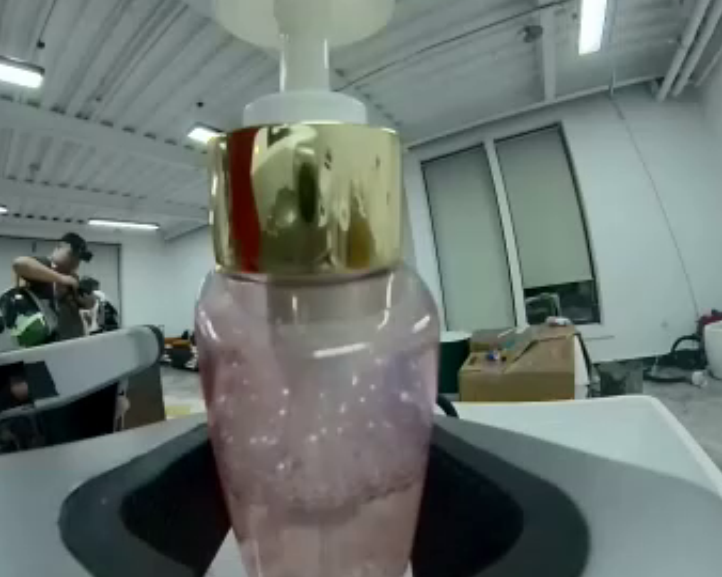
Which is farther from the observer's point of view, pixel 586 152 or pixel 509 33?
pixel 586 152

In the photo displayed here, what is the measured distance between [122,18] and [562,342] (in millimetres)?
3529

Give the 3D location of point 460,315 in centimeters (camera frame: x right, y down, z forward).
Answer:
(117.2, 32.3, 378.6)

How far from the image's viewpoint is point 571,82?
266.8 cm

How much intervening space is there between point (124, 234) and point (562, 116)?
23.572 ft

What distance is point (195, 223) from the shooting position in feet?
17.154

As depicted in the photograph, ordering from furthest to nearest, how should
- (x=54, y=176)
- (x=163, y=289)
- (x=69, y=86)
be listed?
(x=163, y=289), (x=54, y=176), (x=69, y=86)

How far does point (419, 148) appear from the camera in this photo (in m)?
3.855

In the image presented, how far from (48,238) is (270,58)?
5.549 m

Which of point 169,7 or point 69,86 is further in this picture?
point 69,86

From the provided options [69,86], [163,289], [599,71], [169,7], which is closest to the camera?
[169,7]

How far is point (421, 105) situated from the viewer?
10.329ft

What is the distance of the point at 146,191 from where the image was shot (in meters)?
4.144

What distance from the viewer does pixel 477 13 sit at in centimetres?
187.2

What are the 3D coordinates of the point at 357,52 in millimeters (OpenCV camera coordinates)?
(17, -1901, 2212)

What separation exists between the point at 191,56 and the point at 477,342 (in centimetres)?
334.6

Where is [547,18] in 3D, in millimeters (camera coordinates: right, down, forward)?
(1396, -1850, 1689)

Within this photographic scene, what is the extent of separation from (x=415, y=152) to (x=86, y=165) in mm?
4220

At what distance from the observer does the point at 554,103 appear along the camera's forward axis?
9.841 feet

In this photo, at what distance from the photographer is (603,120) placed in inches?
108.71

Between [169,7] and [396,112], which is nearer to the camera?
[169,7]

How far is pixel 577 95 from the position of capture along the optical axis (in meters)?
2.681

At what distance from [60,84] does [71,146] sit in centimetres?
116.7
